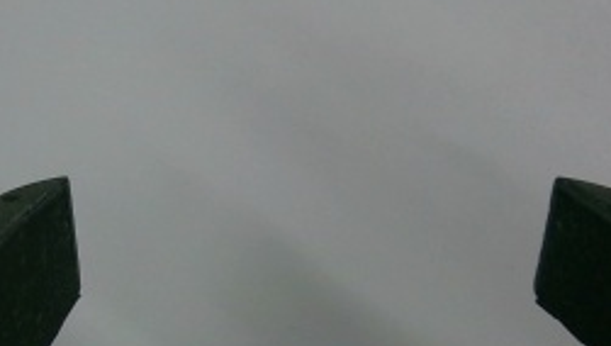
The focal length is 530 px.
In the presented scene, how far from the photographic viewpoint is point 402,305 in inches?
6.03

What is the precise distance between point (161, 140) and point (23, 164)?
0.137ft

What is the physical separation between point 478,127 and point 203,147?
0.311ft

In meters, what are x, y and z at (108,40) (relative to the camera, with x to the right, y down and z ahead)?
(-0.069, -0.046, 0.178)

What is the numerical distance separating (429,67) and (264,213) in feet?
0.282

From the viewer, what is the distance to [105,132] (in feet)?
0.528

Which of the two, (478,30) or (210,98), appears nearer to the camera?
(210,98)

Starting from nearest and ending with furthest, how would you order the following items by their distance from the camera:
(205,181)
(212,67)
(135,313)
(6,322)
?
(6,322)
(135,313)
(205,181)
(212,67)

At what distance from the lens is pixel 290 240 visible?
0.512 feet

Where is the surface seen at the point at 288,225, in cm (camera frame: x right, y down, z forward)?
(-0.5, 1.6, 15.8)

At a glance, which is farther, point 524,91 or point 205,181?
point 524,91

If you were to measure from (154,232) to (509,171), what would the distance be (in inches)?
4.60

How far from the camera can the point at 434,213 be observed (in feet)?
0.554

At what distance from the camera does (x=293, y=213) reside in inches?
6.32

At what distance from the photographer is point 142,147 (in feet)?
0.527

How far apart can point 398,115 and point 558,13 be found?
0.304ft

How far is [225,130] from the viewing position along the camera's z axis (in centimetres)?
17.0

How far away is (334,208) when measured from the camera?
0.537 feet

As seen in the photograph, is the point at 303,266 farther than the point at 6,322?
Yes

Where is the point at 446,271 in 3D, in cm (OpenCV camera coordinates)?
(4.1, 2.9, 16.1)

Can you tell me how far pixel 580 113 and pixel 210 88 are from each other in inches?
5.25

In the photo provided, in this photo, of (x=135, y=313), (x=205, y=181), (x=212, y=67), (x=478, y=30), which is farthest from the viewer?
(x=478, y=30)

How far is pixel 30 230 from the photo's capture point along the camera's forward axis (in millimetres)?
77
